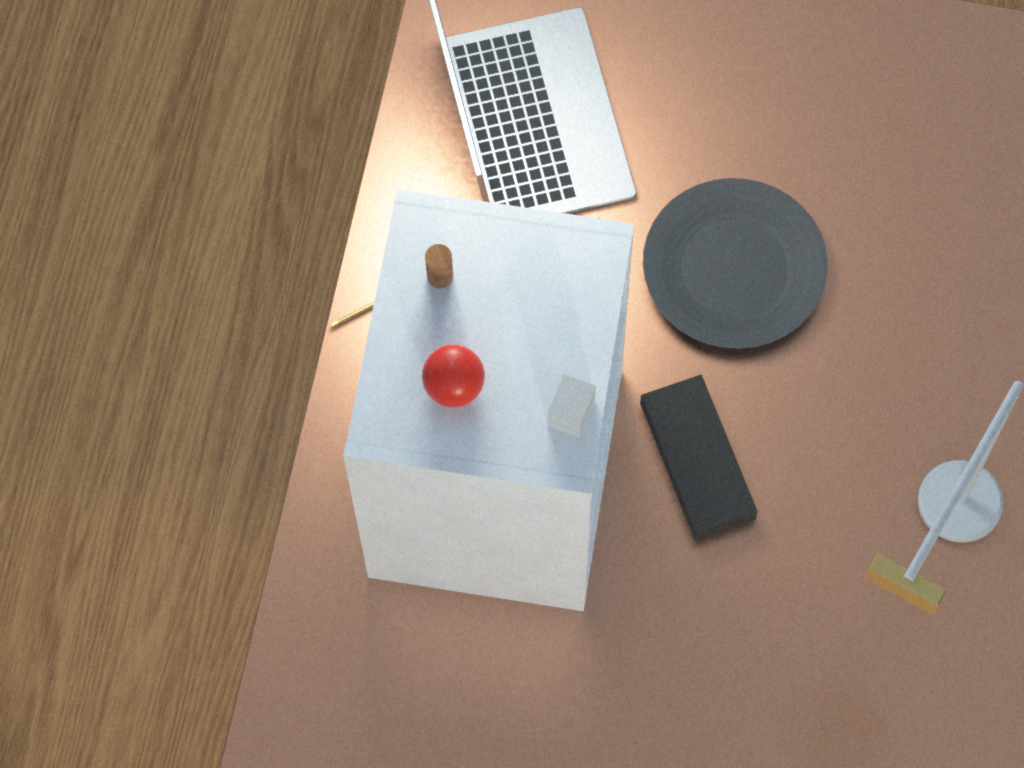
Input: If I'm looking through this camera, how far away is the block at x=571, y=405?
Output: Depth: 3.07 metres.
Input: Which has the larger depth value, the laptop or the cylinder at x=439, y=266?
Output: The laptop is the farther one.
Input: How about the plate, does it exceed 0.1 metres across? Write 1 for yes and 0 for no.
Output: 1
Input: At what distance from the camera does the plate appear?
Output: About 3.70 metres from the camera.
